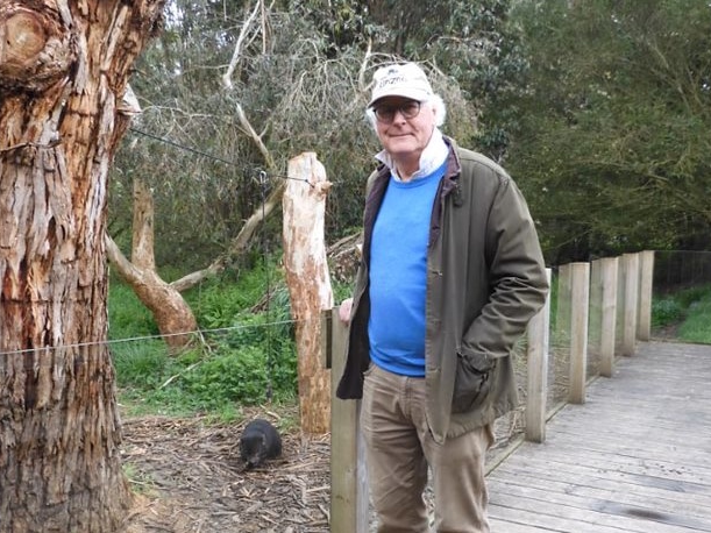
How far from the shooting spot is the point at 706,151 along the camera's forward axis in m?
9.62

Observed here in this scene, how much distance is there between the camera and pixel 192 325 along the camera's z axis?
8.89 metres

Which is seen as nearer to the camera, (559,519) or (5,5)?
(5,5)

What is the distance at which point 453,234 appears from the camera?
2211mm

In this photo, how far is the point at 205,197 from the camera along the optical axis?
911 cm

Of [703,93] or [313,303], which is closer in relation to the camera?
[313,303]

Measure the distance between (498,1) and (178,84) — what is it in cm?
485

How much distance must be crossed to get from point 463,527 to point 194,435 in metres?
1.12

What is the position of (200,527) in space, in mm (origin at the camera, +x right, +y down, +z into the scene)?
(-532, 898, 2628)

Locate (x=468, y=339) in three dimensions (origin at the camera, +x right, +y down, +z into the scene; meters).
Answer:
(0.33, 0.21, 2.20)

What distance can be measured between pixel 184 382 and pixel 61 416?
2.23 ft

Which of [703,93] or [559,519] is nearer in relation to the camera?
[559,519]

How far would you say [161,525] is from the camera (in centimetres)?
261

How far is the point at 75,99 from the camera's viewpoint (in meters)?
2.59

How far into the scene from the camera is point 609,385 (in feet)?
21.3

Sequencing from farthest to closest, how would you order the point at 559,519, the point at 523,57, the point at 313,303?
the point at 523,57
the point at 313,303
the point at 559,519

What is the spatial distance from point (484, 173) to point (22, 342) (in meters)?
1.60

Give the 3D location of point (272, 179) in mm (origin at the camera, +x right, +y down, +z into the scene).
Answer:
(-1037, -1089, 9599)

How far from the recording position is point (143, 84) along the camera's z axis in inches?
368

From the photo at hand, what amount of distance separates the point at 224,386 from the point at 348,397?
2.74 ft

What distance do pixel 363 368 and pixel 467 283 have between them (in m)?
0.56

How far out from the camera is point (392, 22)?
442 inches

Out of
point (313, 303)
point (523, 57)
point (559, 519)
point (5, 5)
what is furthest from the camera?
point (523, 57)
